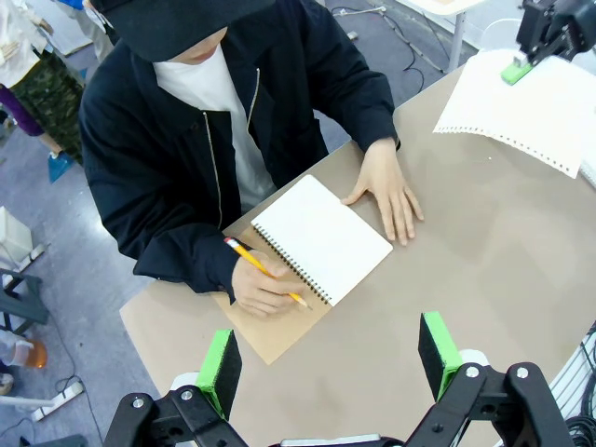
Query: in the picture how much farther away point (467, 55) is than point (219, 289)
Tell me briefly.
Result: Along the optical axis, point (467, 55) is offset behind point (219, 289) by 137 cm.
